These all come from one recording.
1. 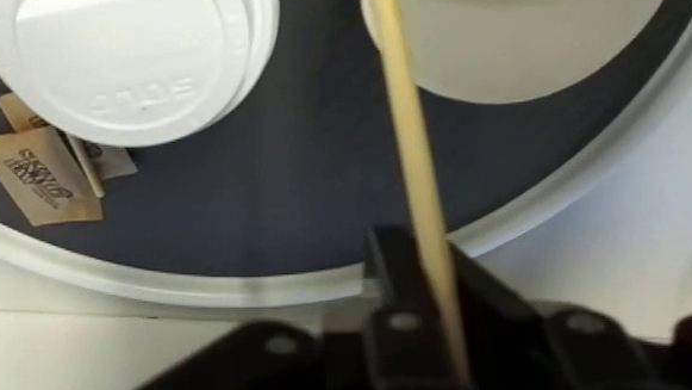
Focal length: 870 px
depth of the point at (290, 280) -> 20.3 in.
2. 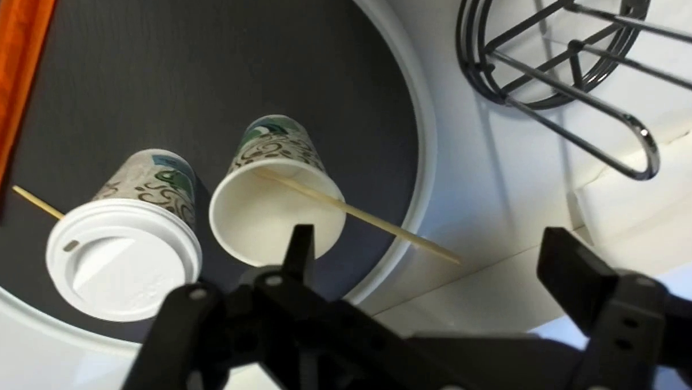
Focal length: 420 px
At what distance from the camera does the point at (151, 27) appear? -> 12.2 in.
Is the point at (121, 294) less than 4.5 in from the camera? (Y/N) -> N.
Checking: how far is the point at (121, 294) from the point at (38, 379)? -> 13.8 in.
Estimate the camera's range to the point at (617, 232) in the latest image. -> 19.3 in.
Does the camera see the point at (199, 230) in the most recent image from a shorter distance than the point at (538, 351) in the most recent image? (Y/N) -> N.
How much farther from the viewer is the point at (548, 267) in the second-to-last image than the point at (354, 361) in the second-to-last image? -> 16.3 in.
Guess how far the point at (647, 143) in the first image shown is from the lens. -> 18.7 in.
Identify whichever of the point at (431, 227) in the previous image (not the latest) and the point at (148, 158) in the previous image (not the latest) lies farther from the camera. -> The point at (148, 158) in the previous image (not the latest).
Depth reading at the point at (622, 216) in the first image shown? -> 20.1 in.
